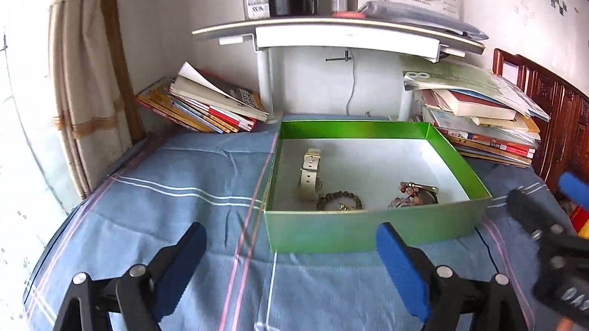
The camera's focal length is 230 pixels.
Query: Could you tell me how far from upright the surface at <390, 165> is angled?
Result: 88°
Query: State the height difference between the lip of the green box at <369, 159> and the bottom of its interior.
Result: 7.0 cm
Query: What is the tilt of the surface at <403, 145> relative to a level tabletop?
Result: 79°
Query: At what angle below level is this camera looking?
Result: 36°
